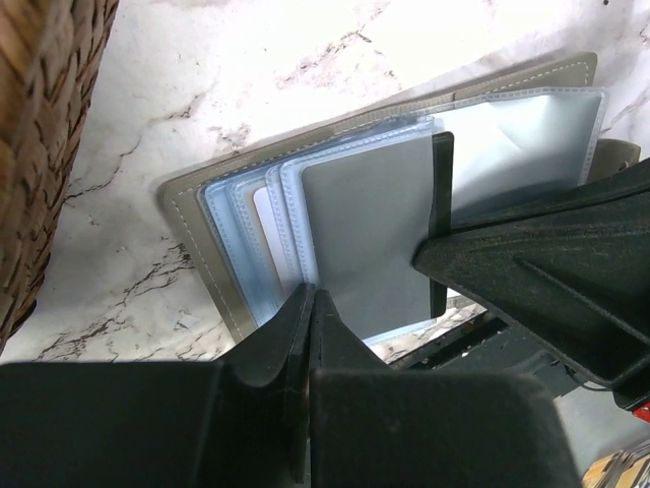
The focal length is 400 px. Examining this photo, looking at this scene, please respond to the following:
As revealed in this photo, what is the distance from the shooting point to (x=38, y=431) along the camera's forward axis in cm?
3.0

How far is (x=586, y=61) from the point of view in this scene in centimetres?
15.8

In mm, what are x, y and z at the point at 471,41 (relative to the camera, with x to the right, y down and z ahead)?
(50, -73, 138)

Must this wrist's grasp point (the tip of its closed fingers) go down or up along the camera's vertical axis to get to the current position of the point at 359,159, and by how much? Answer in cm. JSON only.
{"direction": "up", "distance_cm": 4.9}

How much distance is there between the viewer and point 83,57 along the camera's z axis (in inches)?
2.75

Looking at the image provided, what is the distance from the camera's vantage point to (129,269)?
0.437ft

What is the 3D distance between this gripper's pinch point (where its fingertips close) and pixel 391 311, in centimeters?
4.4

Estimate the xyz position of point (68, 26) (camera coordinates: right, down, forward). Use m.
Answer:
(-0.034, -0.029, 0.051)

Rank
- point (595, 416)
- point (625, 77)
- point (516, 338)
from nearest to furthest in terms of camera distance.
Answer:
point (625, 77), point (516, 338), point (595, 416)

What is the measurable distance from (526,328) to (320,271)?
0.080 m

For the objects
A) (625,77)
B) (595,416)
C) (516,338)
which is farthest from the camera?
(595,416)

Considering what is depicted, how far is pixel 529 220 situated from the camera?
0.140 meters

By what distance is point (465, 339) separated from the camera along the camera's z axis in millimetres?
247

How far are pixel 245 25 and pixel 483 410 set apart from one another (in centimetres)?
11.4

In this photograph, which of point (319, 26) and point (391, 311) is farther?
point (391, 311)

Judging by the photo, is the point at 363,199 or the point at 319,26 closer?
the point at 319,26

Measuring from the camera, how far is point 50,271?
0.124m

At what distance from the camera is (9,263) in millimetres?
60

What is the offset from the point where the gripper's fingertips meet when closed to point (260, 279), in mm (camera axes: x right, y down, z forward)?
(-19, -8, -1)

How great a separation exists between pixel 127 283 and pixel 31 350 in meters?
0.040

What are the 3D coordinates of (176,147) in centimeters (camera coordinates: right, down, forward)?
(-4.6, -3.0, 11.9)

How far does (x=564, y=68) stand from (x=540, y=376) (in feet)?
0.734

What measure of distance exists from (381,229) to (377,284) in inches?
1.01

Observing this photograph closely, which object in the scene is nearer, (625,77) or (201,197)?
(201,197)

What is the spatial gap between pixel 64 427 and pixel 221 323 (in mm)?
133

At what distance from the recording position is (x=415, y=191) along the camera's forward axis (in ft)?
0.479

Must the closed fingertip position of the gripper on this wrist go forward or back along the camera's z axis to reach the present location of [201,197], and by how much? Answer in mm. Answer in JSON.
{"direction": "back", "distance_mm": 22}
